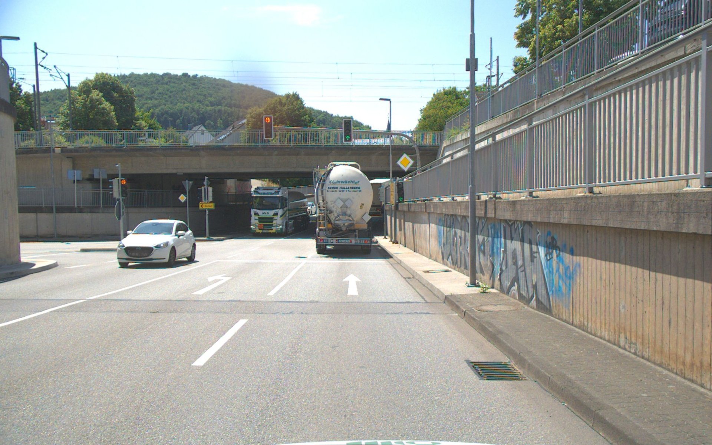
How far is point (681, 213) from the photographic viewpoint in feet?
16.9

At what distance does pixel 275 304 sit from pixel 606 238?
625 cm

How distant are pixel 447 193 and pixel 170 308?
32.7 ft

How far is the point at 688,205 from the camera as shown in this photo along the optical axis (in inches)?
199

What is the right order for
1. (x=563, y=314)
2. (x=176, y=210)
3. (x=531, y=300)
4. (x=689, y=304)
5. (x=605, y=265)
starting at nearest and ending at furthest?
(x=689, y=304) → (x=605, y=265) → (x=563, y=314) → (x=531, y=300) → (x=176, y=210)

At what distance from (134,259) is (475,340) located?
569 inches

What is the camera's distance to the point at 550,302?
28.9ft

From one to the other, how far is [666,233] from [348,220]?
1952cm

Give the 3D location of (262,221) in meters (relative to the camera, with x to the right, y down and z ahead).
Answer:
(-7.44, 0.16, 44.82)

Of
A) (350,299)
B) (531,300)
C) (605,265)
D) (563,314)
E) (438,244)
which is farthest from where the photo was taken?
(438,244)

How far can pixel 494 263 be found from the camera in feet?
39.8

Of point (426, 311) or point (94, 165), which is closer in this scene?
point (426, 311)

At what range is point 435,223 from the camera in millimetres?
20204

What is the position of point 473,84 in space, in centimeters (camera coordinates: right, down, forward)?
(230, -264, 1232)

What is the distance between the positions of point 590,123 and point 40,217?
42.1 meters

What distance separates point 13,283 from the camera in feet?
47.4

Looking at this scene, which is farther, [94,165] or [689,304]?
[94,165]

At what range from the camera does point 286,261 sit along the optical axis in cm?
2244

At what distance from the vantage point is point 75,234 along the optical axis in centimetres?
4242

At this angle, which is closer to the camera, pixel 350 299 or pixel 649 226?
pixel 649 226

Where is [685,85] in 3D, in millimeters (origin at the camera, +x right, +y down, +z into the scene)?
(2910, -1147, 5381)

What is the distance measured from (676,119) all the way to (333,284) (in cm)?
1002

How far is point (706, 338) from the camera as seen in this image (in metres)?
4.98
